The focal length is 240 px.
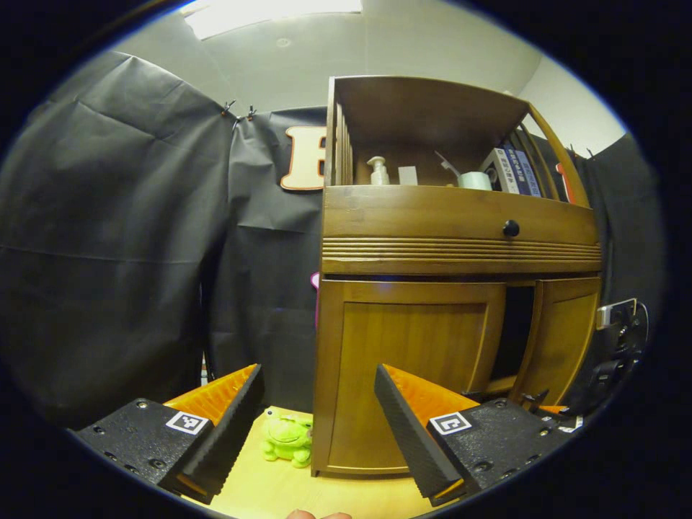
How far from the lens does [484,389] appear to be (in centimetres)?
26.5

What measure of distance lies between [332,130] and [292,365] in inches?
30.50

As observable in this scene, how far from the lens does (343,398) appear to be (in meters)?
0.295

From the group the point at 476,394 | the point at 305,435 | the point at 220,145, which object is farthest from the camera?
the point at 220,145

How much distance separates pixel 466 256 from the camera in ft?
0.935

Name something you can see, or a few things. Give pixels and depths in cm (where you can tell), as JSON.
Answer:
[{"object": "pump bottle", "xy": [376, 171], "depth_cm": 52.8}, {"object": "green frog toy", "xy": [287, 437]}, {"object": "black knob", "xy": [511, 228], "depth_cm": 25.8}, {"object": "table", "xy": [265, 490]}, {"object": "wooden shoe cabinet", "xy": [458, 248], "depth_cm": 28.9}]

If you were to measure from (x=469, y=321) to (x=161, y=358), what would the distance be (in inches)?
24.00

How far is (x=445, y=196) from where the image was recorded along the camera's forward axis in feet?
0.967

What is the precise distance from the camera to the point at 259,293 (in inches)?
26.81

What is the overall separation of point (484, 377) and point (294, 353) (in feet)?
1.980

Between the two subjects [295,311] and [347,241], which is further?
[295,311]

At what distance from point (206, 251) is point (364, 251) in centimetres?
43.8

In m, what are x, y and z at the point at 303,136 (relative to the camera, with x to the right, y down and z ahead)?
(-0.147, -0.524, 0.740)

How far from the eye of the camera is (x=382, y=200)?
30.7 cm

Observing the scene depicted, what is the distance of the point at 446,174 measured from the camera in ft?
2.022

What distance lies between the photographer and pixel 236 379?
11.1cm

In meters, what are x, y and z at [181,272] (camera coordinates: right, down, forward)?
(-0.379, 0.035, 0.435)

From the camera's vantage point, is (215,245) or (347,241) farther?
(215,245)
